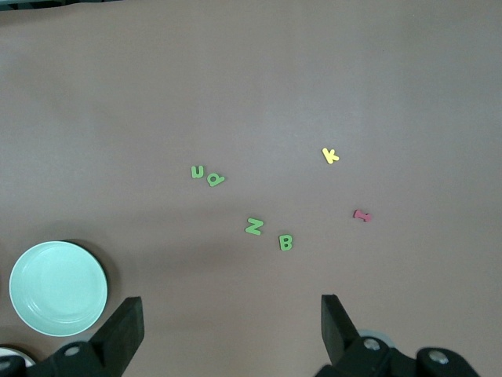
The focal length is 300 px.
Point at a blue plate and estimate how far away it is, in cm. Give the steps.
Location: (58, 280)
Edges: (58, 241), (58, 335)
Size in pixels = 335 − 241 = 94 px
True size ≈ 19.5 cm
Depth = focal length × true size ÷ size in pixels = 300 × 19.5 ÷ 94 = 62.2 cm
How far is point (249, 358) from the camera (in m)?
0.641
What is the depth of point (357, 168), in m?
0.603
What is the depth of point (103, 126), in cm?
60.6
